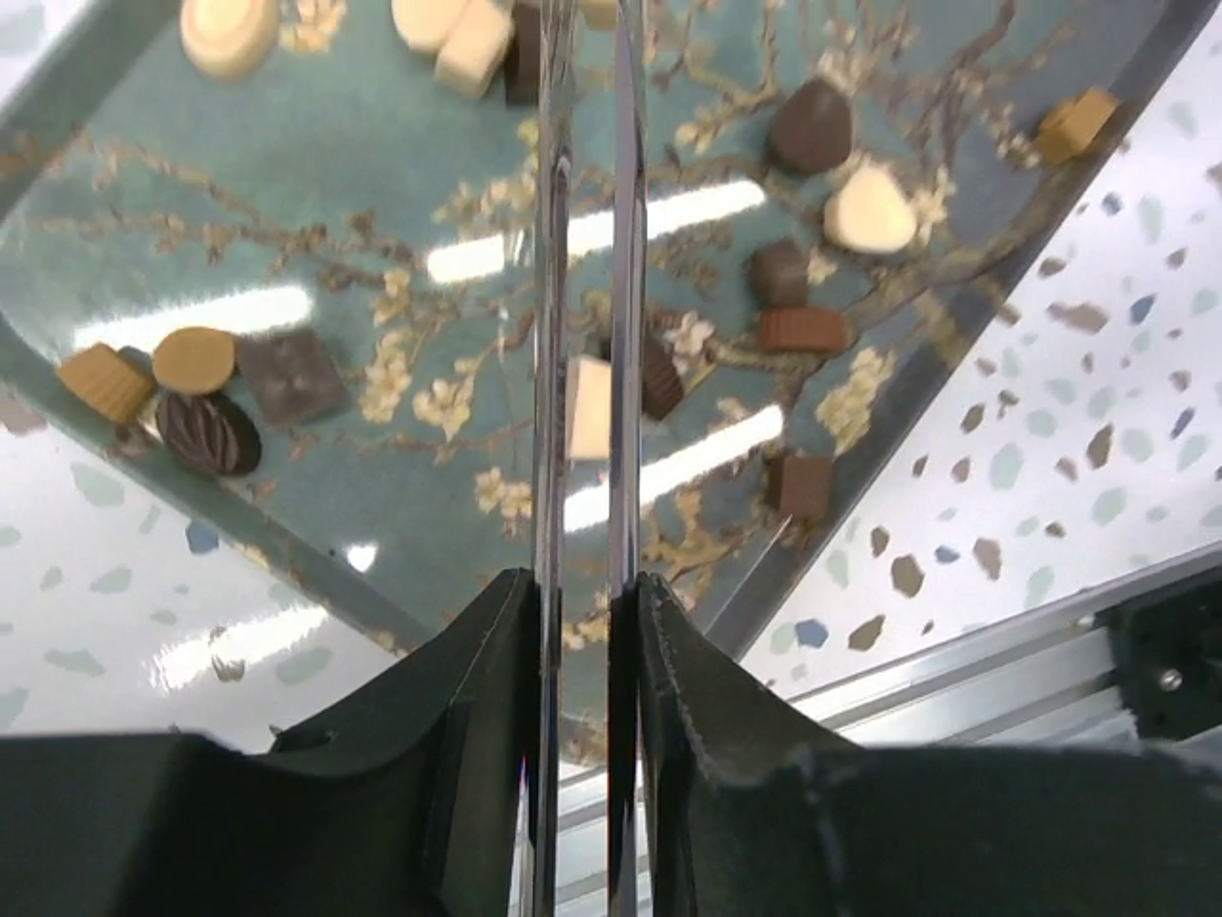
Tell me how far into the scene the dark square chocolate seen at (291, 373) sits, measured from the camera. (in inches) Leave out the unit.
9.6

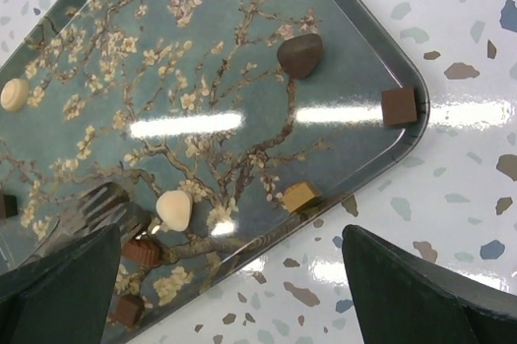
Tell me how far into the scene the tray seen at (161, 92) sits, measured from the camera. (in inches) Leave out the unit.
13.5

